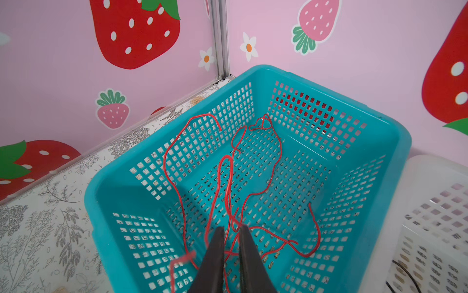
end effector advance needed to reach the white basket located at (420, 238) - 8.4 centimetres
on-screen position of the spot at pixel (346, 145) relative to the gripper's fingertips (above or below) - Above
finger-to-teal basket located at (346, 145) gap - 27.4 centimetres
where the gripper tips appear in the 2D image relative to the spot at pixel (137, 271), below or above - Above
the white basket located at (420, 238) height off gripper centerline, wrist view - Down 12.9 centimetres
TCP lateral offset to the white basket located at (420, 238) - Right 26.8 centimetres
